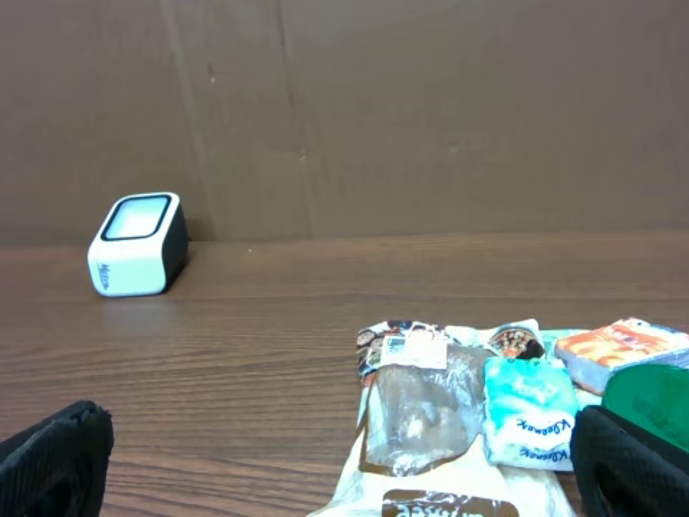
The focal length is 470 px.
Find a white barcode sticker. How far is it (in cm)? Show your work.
Pixel: (419, 349)
Opposite edges: (382, 350), (445, 350)
Size in the image = 445 − 382 = 63 px
Real size ≈ 4.7 cm
Depth = focal length × real size ÷ size in the image = 470 × 4.7 ÷ 63 = 35.1 cm
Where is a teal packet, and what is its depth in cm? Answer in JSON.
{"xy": [531, 402], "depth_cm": 26.8}
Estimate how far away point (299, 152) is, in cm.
61.2
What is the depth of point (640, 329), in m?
0.311
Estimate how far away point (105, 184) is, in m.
0.682
